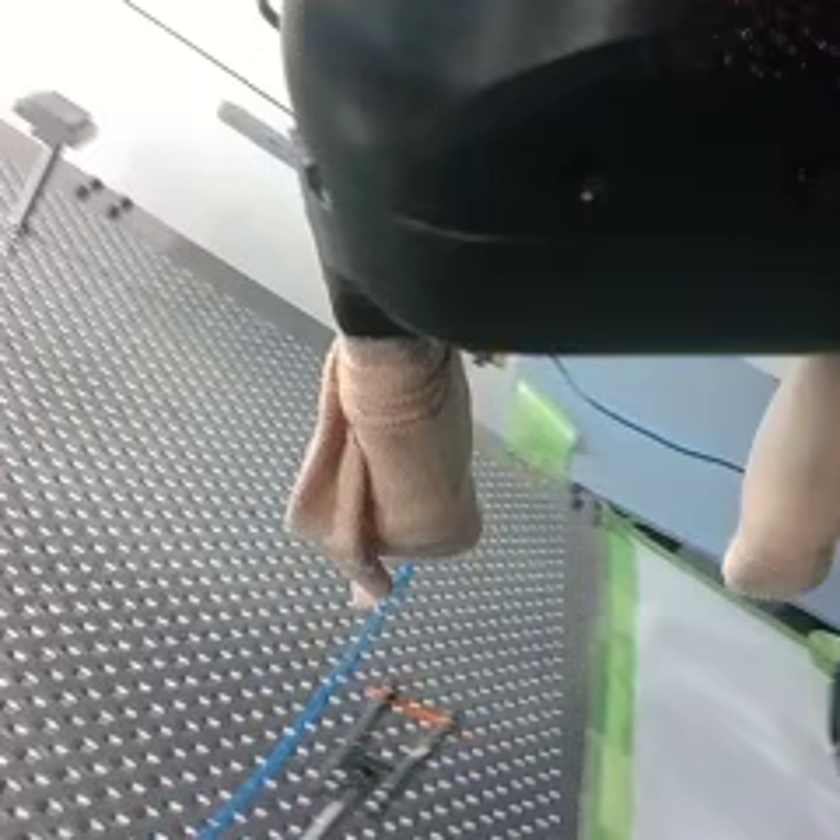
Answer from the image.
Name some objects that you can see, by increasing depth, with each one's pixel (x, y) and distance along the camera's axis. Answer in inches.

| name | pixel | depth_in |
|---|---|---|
| blue cable | [341, 673] | 26.1 |
| green tape | [614, 705] | 32.6 |
| green tape | [540, 432] | 43.9 |

